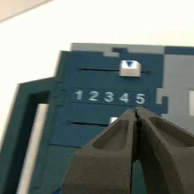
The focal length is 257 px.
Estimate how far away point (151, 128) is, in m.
0.106
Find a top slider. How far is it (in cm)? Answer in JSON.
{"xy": [129, 68], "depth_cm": 24.1}
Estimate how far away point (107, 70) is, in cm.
25.9
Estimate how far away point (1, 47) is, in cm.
39.6
